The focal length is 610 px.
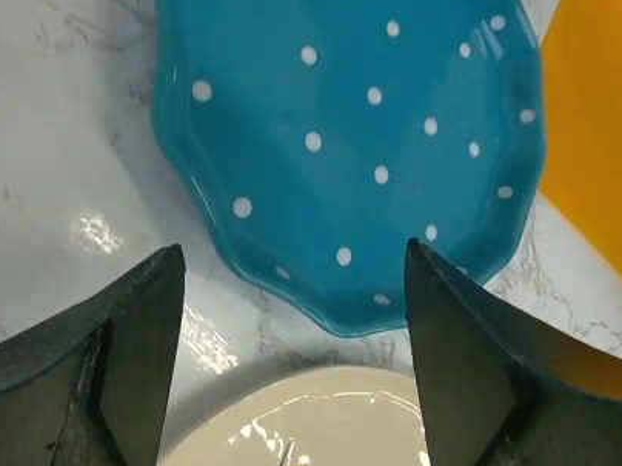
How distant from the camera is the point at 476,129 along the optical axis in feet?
0.924

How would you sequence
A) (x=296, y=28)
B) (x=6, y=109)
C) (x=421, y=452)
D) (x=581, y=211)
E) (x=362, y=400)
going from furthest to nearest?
(x=581, y=211), (x=421, y=452), (x=362, y=400), (x=296, y=28), (x=6, y=109)

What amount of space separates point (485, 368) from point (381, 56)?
0.188 meters

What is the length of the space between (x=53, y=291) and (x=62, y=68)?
71 mm

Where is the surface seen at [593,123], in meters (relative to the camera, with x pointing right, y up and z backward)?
(0.166, 0.064, -0.352)

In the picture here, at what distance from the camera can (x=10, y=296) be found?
18.0cm

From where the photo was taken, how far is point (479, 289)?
113 millimetres

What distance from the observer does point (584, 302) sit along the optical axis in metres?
0.347

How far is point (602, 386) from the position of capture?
0.222 feet

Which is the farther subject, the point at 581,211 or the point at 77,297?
the point at 581,211

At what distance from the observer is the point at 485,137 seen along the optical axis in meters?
0.285

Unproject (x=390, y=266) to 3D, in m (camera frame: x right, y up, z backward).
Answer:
(0.033, -0.014, -0.251)

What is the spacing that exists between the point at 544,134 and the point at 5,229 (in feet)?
0.770

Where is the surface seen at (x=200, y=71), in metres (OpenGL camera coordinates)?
(-0.038, 0.056, -0.204)

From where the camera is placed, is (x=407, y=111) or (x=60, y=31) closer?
(x=60, y=31)

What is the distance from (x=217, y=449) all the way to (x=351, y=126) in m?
0.130

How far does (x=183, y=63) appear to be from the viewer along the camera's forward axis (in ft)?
0.648

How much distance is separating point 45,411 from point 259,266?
0.460 ft

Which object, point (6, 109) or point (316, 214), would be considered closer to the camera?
point (6, 109)

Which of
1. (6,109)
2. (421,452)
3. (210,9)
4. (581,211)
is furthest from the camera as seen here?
(581,211)

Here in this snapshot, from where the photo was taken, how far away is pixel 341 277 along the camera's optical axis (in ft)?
0.779

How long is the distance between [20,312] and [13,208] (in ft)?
0.104

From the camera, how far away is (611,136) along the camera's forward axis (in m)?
0.361
